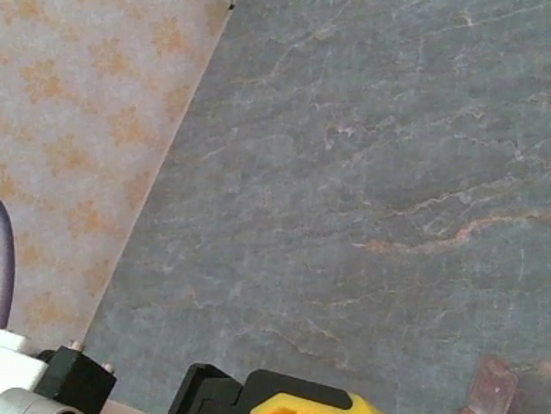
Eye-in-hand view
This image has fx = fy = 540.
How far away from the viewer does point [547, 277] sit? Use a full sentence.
The depth of point [547, 277] is 35.0 cm.

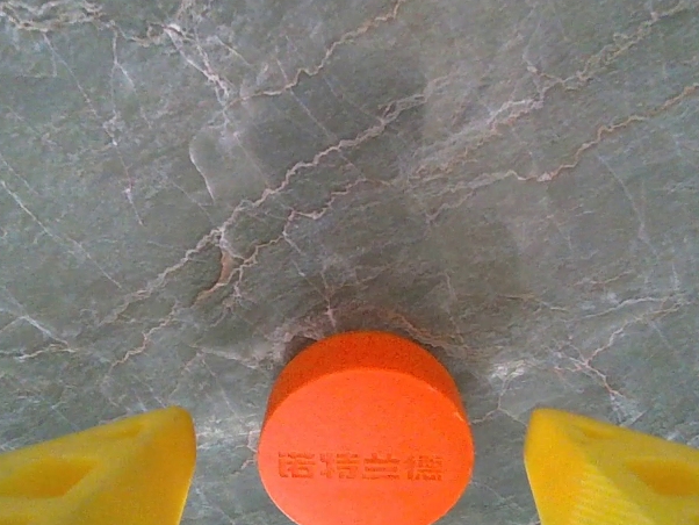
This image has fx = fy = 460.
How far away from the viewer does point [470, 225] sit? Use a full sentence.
The depth of point [470, 225] is 10.6 cm.

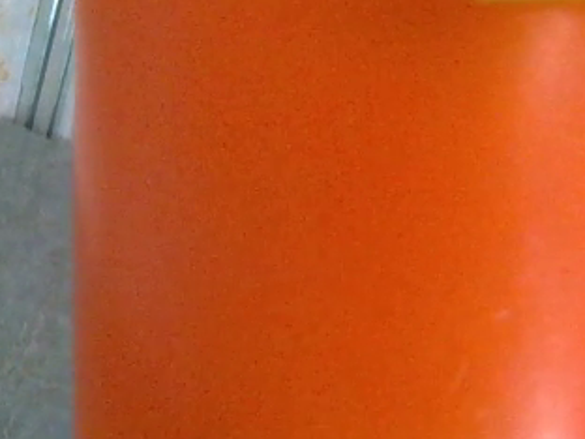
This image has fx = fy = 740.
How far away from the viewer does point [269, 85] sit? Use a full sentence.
The depth of point [269, 85] is 4.9 cm.

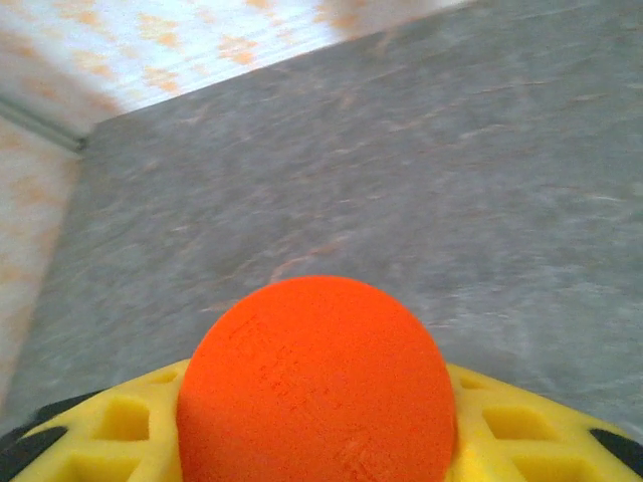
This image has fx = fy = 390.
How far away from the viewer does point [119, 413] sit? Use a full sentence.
The depth of point [119, 413] is 7.0 cm.

